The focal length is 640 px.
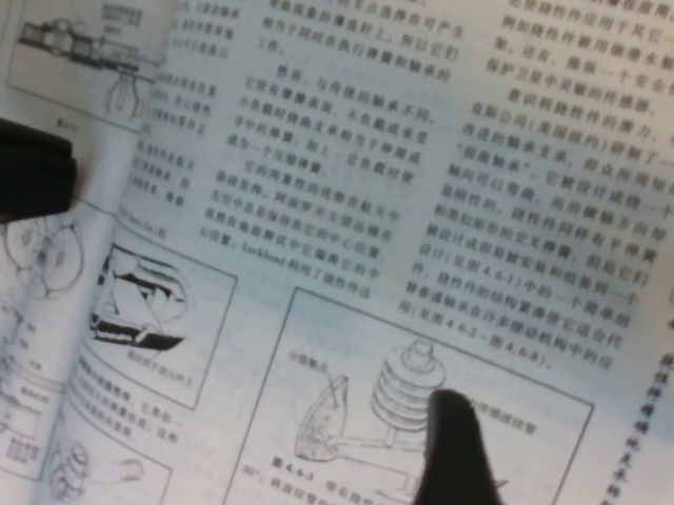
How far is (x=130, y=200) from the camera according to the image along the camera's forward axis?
0.184 metres

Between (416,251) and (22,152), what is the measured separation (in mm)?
115

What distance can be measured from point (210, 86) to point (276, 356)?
0.237 ft

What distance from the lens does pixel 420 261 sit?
5.87 inches

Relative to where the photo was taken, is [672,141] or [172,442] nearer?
[672,141]

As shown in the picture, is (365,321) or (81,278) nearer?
(365,321)

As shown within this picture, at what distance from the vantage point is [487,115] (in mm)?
143

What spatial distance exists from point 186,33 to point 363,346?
0.097 m

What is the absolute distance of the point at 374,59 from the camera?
14.9 cm

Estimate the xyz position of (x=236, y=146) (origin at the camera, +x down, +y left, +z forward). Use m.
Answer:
(-0.031, 0.025, 0.164)

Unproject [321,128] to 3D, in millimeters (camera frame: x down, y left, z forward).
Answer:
(-33, 3, 156)

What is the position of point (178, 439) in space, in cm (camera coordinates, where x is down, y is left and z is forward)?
(4.6, 4.2, 17.2)

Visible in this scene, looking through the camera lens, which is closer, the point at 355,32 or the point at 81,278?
the point at 355,32

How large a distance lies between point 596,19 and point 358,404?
0.101 m

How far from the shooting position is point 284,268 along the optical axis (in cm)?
16.0

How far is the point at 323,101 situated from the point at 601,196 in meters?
0.067

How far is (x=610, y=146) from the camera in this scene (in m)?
0.134

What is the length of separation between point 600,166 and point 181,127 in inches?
4.11

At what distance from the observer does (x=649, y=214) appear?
131mm

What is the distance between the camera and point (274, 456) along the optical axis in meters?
0.163

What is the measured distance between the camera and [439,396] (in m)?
0.111
